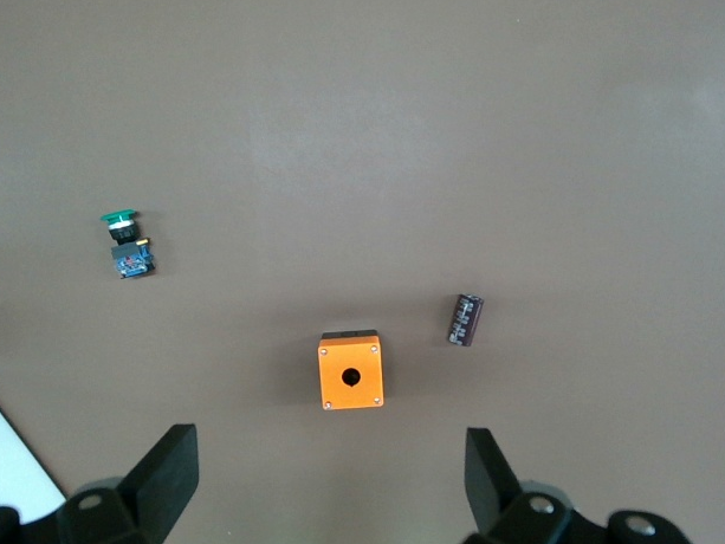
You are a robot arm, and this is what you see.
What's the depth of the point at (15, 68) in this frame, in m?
0.539
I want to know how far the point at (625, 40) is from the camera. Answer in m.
0.545
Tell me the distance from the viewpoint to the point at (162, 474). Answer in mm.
124
